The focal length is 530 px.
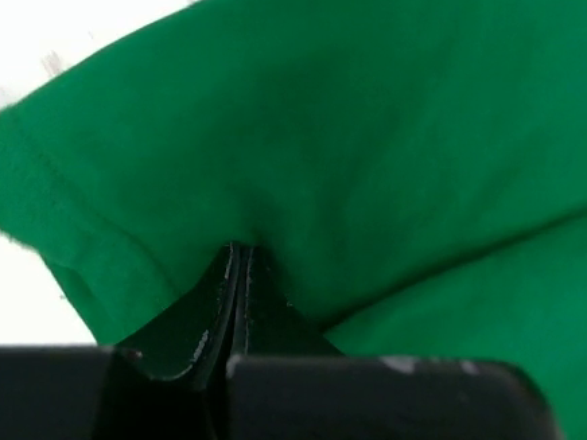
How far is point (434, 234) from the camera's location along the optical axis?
0.139 m

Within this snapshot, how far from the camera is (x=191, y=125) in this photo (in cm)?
12.5

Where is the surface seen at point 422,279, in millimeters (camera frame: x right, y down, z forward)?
(35, 16, 146)

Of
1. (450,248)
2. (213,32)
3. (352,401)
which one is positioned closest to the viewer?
(352,401)

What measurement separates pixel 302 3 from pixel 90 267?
0.086 m

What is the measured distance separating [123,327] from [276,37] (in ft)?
0.291

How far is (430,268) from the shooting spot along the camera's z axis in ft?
0.473

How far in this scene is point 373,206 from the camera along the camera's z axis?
0.135 metres

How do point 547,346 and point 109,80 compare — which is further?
point 547,346

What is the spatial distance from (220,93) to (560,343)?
11.0 cm

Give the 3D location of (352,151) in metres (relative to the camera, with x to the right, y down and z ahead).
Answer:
(0.014, -0.017, 0.131)

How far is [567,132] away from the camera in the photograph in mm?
132

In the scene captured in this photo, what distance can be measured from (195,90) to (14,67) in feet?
0.154

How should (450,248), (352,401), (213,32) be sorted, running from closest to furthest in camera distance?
1. (352,401)
2. (213,32)
3. (450,248)

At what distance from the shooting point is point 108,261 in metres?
0.137

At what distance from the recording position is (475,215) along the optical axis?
13.7 cm

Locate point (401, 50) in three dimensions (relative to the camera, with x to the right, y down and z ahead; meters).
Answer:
(0.025, -0.040, 0.122)

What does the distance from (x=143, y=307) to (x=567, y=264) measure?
113 mm

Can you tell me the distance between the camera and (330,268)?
14.2 centimetres

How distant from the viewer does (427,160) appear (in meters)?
0.132

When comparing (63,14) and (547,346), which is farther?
(547,346)

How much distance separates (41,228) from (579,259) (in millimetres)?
139

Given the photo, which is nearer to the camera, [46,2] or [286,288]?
[46,2]
